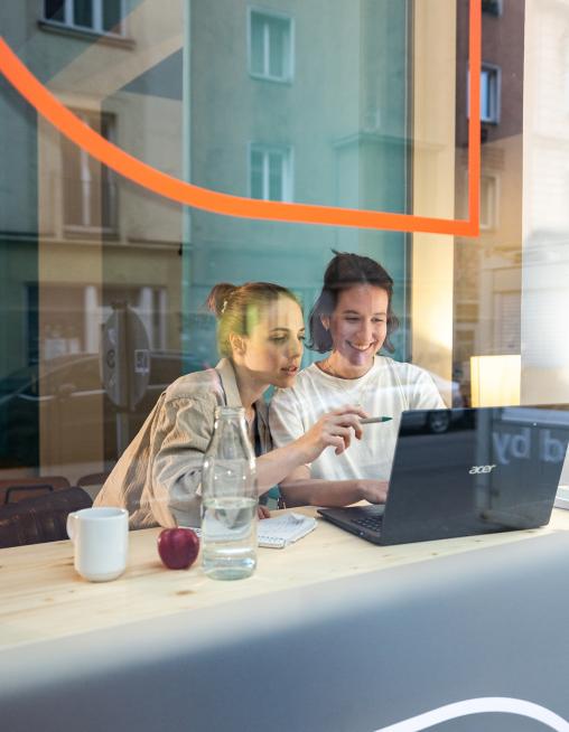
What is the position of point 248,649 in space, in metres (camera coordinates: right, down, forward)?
(-0.06, 0.48, 1.21)

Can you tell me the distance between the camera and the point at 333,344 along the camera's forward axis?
2576mm

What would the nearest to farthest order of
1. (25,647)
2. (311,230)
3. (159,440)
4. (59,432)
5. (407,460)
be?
(25,647) → (407,460) → (159,440) → (311,230) → (59,432)

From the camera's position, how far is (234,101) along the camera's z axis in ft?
8.43

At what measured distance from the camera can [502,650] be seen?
59.1 inches

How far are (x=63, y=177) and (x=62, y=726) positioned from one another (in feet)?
7.86

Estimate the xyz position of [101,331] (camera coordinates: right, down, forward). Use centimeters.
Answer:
(-75, -14, 292)

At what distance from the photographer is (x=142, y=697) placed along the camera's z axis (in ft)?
3.68

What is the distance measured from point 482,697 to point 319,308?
4.88ft

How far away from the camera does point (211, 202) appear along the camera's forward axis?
2449mm

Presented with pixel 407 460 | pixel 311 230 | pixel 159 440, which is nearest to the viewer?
pixel 407 460

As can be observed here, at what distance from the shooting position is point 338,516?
1701 mm

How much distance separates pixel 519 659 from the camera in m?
1.53

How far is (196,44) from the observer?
264cm

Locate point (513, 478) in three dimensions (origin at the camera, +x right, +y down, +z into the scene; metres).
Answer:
(0.50, 0.24, 1.54)

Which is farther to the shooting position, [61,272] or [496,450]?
[61,272]

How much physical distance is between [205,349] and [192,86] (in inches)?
39.7

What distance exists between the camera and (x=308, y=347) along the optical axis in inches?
101

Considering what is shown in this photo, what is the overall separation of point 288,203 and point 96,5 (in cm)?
106

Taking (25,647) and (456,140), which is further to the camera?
(456,140)

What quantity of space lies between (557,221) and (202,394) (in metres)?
1.78

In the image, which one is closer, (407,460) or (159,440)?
(407,460)

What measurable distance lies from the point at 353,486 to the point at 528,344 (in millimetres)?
1397
